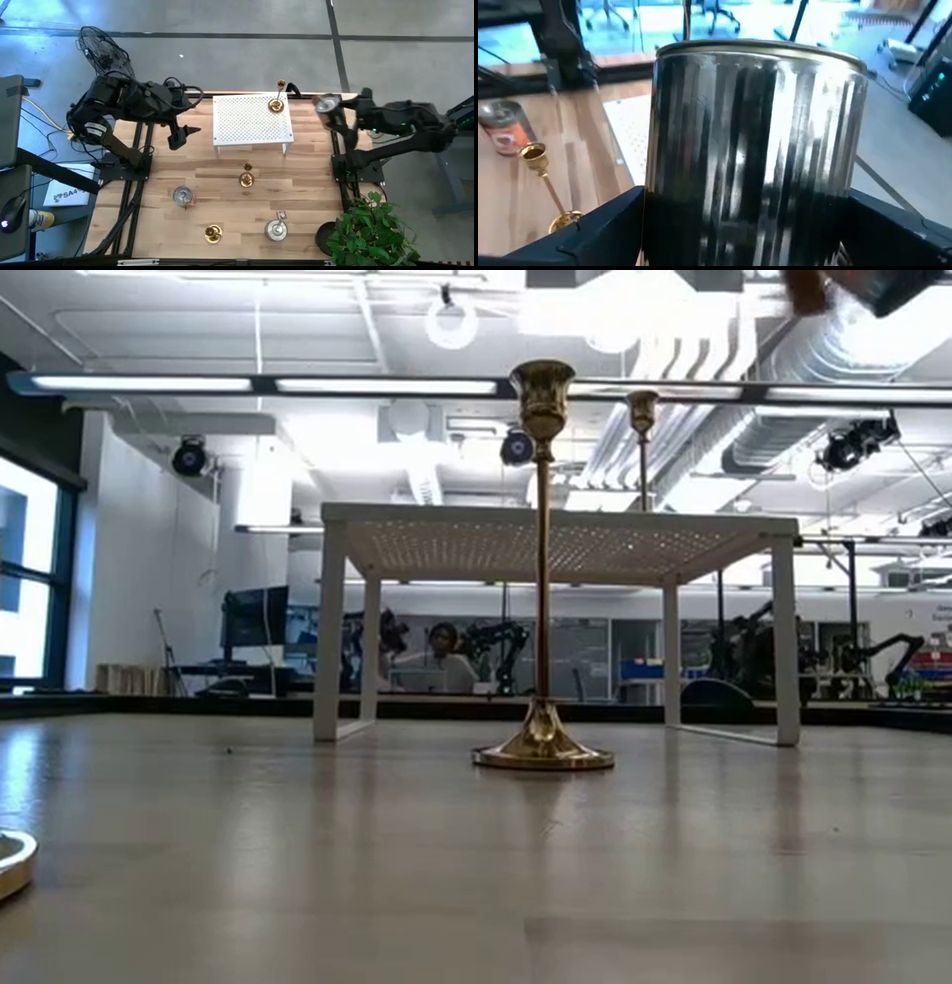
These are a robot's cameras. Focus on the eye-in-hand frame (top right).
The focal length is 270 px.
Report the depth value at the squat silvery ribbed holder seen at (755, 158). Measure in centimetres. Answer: 6.9 cm.
